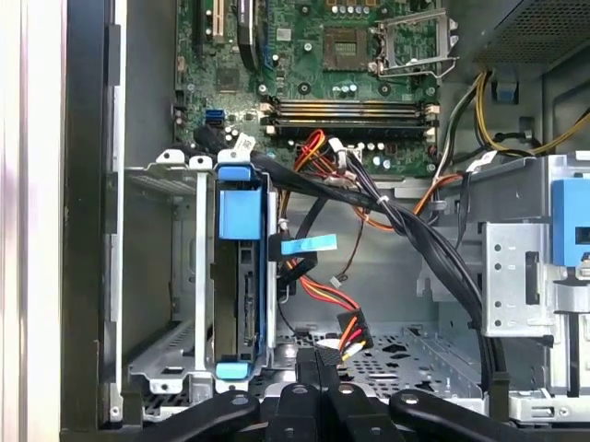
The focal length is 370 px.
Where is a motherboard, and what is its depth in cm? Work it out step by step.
Location: (273, 71)
Endpoints: (176, 88), (437, 88)
Size in pixels = 437 - 176 = 261 px
True size: about 24.5 cm
Distance = focal length * true size / size in pixels = 370 * 24.5 / 261 = 34.7 cm
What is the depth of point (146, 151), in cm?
26.2
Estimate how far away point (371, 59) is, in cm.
34.4
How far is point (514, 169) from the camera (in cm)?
22.6
